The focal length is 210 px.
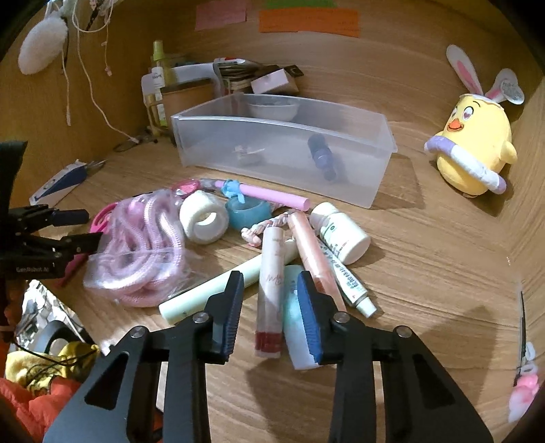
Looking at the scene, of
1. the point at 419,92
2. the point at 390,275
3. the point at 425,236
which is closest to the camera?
the point at 390,275

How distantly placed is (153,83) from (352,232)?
0.452m

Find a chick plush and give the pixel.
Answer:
(473, 149)

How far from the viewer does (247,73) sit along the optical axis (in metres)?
0.324

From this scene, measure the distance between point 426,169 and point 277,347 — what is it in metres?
0.372

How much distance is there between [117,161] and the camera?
1.066 ft

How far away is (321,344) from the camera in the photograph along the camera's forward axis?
64 millimetres

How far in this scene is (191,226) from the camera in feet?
0.502

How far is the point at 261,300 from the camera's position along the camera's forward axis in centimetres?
11.8

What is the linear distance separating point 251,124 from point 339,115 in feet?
0.560

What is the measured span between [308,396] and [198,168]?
0.284 metres

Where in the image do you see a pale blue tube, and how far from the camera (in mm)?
(295,324), 112 mm

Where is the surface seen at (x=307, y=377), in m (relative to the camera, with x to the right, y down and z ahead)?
(0.023, 0.088, 0.098)

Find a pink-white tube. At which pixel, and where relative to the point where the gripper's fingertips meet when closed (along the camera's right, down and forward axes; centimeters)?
(271, 283), offset (0.1, -0.3, -0.8)

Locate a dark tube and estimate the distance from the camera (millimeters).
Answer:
(322, 154), 188 millimeters

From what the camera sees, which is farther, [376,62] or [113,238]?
[376,62]

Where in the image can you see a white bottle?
(341, 231)

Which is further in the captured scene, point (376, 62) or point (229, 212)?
point (376, 62)

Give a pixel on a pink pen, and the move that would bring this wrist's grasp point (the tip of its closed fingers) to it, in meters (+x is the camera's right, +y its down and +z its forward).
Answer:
[273,195], offset (0.002, -0.060, 0.030)

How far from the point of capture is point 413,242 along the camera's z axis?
0.172 meters

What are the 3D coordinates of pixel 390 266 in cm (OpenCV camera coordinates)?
(10.3, 3.4, 15.4)

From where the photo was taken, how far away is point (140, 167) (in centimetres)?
29.2

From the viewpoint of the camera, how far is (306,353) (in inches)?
3.91
